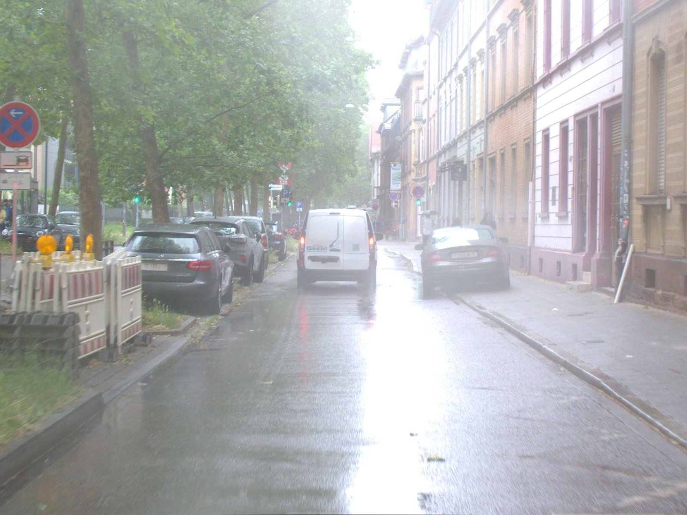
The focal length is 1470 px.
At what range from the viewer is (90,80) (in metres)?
20.6

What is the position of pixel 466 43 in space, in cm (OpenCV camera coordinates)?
(542, -939, 6509)

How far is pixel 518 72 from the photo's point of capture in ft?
145

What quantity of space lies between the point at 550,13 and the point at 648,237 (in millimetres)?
13601

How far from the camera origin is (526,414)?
455 inches

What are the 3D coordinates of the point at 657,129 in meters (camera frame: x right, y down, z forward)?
(4.98, -2.02, 23.32)

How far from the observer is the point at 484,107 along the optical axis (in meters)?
53.5

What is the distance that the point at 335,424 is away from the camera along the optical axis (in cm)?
1111

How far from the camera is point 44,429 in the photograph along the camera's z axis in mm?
9862

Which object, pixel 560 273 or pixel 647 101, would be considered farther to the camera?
pixel 560 273

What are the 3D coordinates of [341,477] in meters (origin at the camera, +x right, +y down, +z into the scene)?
(-0.01, 1.31, 8.82)

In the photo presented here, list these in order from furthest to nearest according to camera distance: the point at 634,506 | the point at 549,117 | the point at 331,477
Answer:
the point at 549,117 > the point at 331,477 > the point at 634,506

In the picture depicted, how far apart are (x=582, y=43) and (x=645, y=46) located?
6.91 metres

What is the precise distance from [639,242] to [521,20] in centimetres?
1933

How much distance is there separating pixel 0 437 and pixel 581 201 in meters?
23.3

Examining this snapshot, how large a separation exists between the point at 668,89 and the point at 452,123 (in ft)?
161

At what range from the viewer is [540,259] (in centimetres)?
3660

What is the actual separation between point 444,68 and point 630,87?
5443 cm

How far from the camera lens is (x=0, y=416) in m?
9.46

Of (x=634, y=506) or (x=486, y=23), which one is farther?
(x=486, y=23)

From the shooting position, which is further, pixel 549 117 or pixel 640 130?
pixel 549 117

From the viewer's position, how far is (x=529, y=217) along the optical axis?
40396 millimetres

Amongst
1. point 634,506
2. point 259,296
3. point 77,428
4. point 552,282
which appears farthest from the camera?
point 552,282
